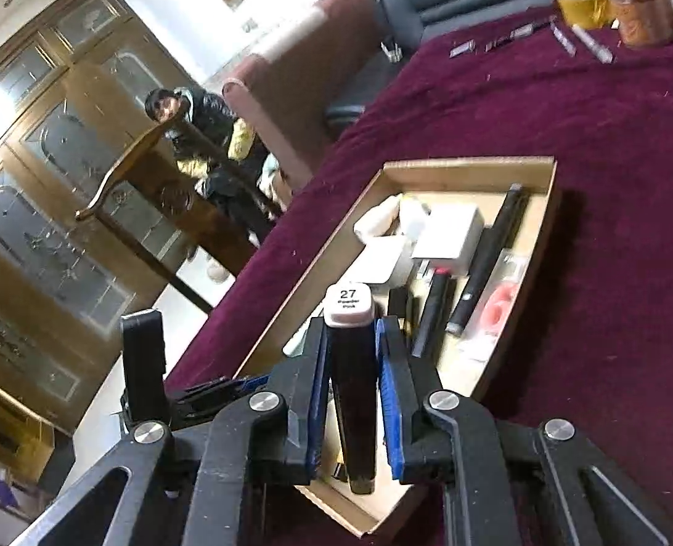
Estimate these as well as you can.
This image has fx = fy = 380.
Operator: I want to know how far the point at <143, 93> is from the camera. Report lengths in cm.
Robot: Approx. 271.5 centimetres.
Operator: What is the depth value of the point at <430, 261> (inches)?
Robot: Approx. 11.7 inches.
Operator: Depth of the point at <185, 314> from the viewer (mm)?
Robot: Approx. 2388 millimetres.
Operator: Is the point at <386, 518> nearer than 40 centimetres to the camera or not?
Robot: Yes.
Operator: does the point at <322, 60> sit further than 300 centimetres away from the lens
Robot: No.
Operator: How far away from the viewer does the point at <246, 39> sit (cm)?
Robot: Approx. 232.6 centimetres.
